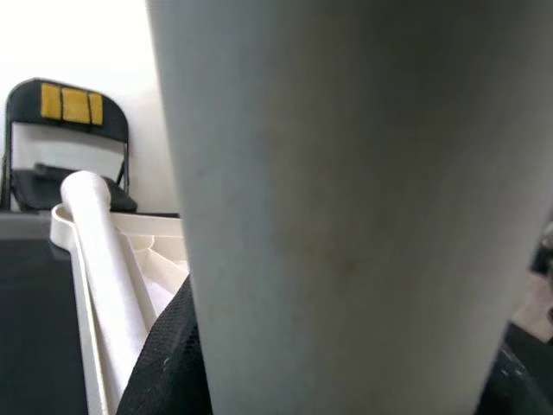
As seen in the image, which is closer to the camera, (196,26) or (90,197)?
(196,26)

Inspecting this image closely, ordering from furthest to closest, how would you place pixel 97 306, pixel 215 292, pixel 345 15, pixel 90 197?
pixel 90 197 > pixel 97 306 > pixel 215 292 > pixel 345 15

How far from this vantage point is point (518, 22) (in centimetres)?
3.9

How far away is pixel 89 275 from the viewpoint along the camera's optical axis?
0.291m

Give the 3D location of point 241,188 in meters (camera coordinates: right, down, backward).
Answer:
(-0.005, -0.002, -0.050)

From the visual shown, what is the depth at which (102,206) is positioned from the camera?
343mm

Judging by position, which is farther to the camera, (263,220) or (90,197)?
(90,197)

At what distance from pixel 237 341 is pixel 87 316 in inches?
9.88

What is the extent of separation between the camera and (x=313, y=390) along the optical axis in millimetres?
60

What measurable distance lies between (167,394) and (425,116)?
6.0cm

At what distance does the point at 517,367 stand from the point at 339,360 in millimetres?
38

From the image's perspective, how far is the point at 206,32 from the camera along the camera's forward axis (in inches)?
1.75

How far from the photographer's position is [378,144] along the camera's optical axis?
0.044 m

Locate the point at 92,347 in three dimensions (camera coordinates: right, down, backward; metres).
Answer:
(-0.132, 0.102, -0.240)

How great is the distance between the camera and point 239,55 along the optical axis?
0.044 m

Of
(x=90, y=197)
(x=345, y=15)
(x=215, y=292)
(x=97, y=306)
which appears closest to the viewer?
(x=345, y=15)

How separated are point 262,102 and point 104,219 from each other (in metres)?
0.339

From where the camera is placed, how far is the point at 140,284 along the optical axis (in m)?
0.308

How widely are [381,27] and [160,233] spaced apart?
39.8cm

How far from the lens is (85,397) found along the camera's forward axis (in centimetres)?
24.0

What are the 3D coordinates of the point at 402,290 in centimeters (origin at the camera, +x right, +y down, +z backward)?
(1.9, 1.3, -5.2)

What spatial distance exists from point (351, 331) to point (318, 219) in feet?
0.067

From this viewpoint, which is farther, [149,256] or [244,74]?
[149,256]
